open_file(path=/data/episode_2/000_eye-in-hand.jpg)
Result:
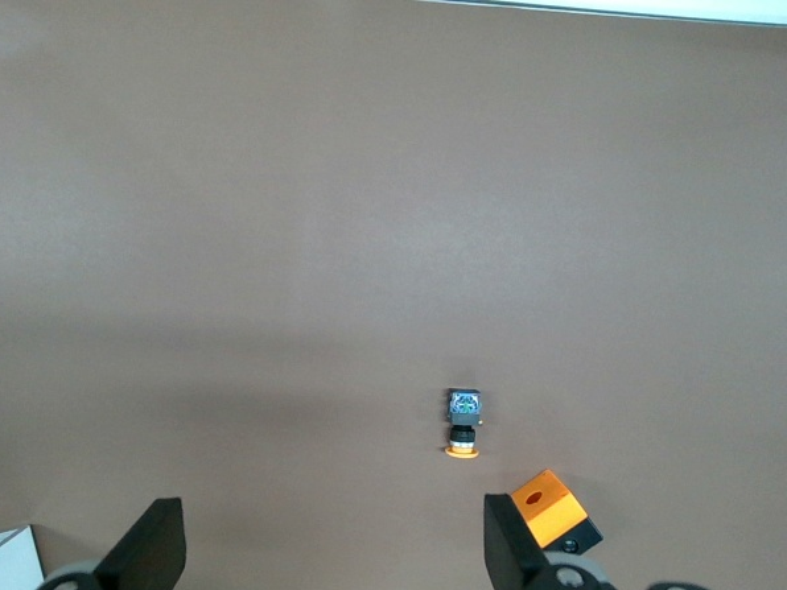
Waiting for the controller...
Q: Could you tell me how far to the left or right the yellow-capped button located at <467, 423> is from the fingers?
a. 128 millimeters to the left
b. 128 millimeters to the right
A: b
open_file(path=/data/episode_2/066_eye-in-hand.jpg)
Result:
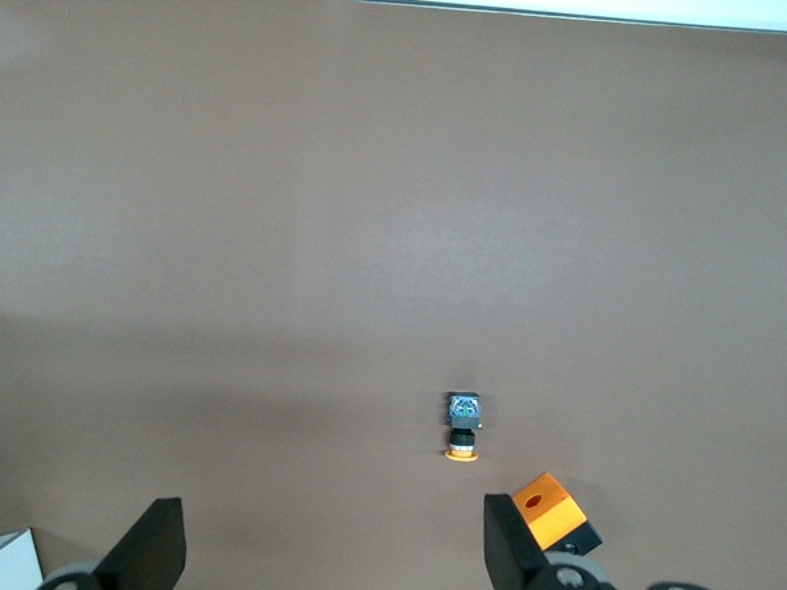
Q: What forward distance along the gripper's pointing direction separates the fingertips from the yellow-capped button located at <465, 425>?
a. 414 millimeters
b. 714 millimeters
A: a
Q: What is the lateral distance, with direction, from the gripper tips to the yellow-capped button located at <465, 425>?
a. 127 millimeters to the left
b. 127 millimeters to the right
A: b
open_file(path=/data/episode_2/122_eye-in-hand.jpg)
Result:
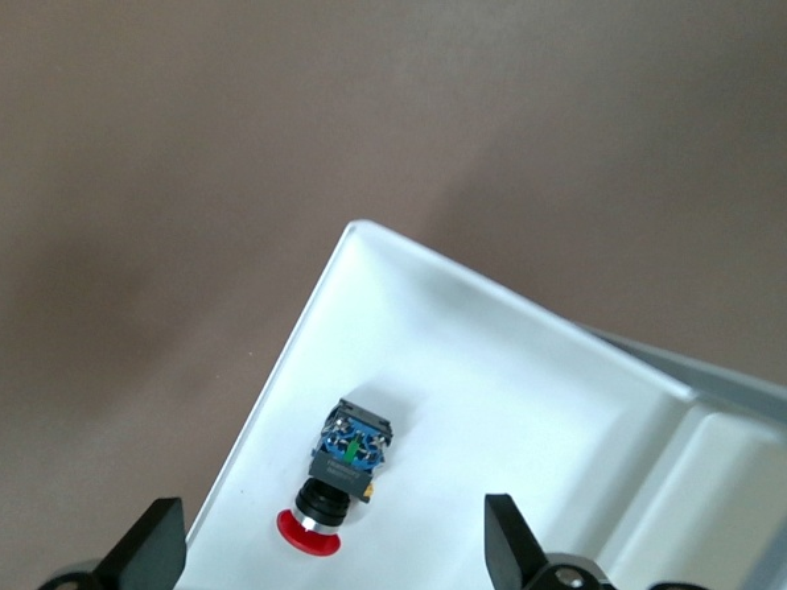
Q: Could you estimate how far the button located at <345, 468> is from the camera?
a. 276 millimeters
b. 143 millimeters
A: a
